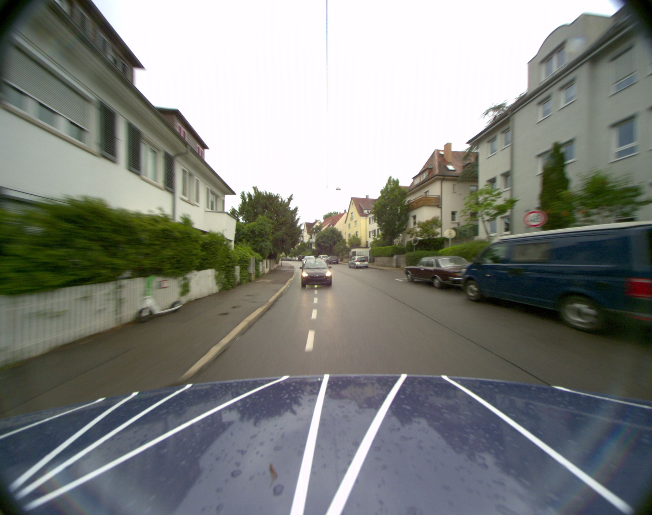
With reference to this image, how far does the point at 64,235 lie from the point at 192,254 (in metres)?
3.49

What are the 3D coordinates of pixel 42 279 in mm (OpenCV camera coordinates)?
(-4384, 302, 3524)

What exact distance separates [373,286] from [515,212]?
32.2ft

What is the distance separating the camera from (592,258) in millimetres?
4146

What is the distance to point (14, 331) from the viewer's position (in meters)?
3.26

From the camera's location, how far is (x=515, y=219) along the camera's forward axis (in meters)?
13.7

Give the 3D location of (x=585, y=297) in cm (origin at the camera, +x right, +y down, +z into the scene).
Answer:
(472, 68, 418)

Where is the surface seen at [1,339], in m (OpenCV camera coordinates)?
(-4.44, 1.08, 3.12)

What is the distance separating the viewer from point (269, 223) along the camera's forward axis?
2352 cm

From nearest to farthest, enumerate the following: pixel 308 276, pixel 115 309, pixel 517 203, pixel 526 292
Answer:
pixel 115 309
pixel 526 292
pixel 308 276
pixel 517 203

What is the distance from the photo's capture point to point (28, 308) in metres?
3.42

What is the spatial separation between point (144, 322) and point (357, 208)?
5659cm

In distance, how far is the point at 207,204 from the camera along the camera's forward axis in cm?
1360

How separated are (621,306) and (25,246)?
374 inches

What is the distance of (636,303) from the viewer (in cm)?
356

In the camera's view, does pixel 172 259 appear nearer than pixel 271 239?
Yes

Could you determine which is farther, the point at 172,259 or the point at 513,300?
the point at 172,259

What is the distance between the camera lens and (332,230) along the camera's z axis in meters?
59.9

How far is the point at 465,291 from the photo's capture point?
24.9ft

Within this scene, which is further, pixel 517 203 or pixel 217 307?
pixel 517 203

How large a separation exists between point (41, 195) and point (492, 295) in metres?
11.1

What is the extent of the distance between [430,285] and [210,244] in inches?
420

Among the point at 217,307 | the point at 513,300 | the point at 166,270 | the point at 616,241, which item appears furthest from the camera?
the point at 217,307
